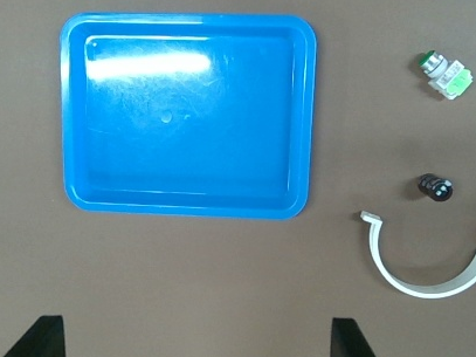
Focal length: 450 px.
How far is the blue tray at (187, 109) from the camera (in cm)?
60.2
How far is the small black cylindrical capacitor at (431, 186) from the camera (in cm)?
57.5
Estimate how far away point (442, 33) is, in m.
0.58
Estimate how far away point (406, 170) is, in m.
0.62
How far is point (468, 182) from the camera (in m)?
0.62
